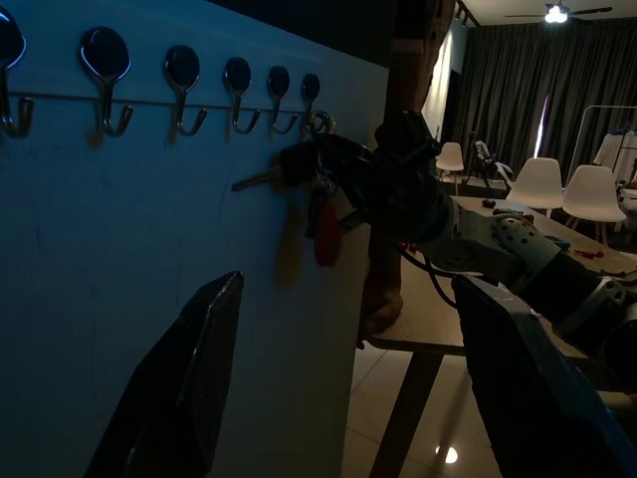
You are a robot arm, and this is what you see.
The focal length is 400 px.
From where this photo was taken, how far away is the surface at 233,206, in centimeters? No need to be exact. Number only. 26
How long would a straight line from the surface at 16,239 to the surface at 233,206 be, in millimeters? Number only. 126
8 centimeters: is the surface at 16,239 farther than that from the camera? yes
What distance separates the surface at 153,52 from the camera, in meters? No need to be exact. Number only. 0.17
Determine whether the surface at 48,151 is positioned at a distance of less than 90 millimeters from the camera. no
